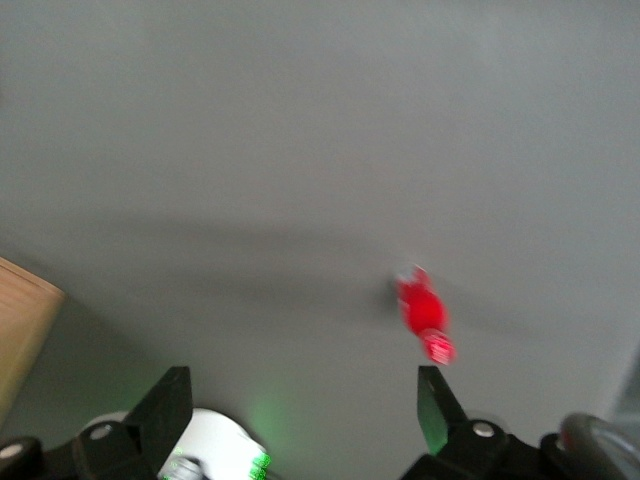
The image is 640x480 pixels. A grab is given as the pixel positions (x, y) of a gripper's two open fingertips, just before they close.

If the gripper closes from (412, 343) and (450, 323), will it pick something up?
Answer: Yes

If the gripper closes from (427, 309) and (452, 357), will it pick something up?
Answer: Yes

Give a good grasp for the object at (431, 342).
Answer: [[405, 337], [457, 327]]

